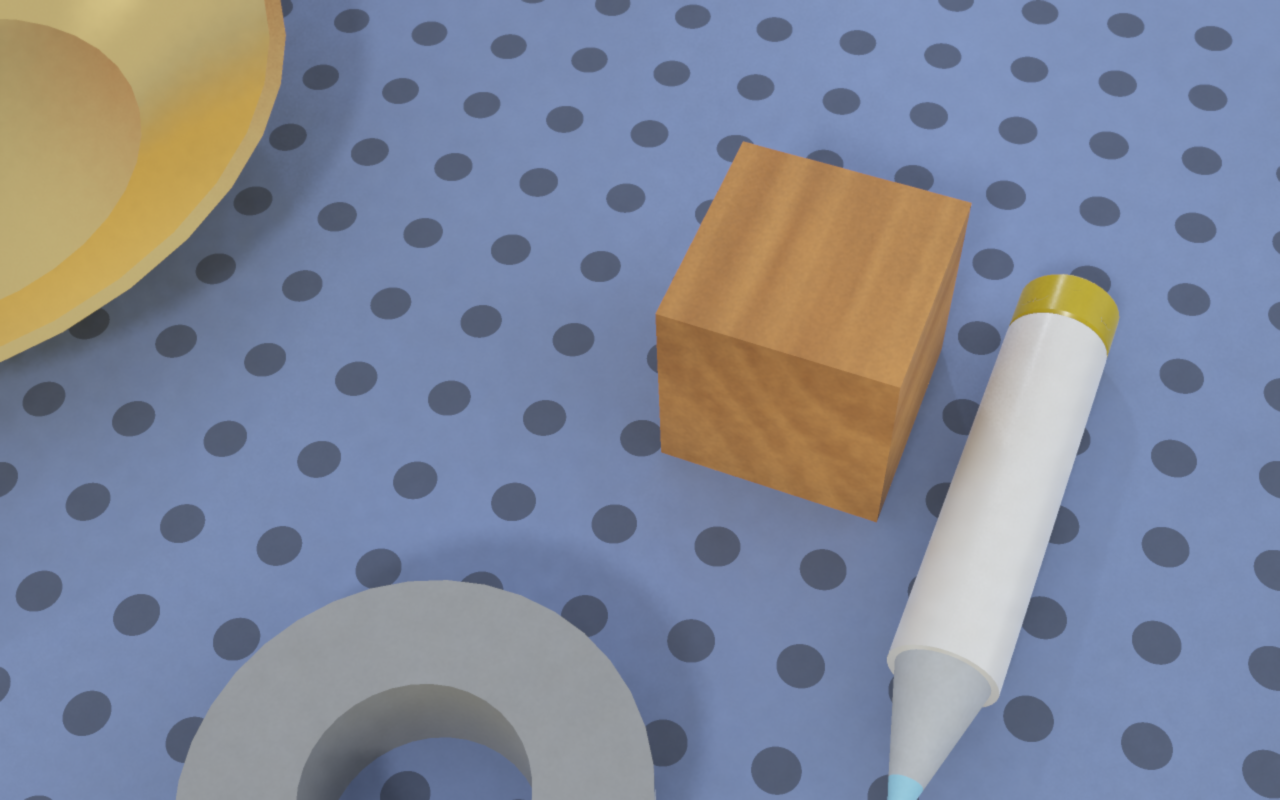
Operator: Estimate the camera's range to the spot at (771, 314). I need it in mm. Format: JSON
Robot: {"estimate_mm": 232}
Operator: Determine the additional camera distance of the spot at (17, 98) over the spot at (483, 785). I need it in mm. Format: JSON
Robot: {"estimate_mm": 82}
Operator: depth from camera for the marker seen at (995, 524)
I need it in mm. Format: JSON
Robot: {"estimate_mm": 234}
Operator: Compared to the spot at (247, 752), how much farther from the lens is the spot at (1074, 459) in mm? Format: JSON
Robot: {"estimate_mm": 34}
Operator: Does the block seen at (807, 327) fall at a range of less than 100 mm from the camera? Format: JSON
Robot: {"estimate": false}
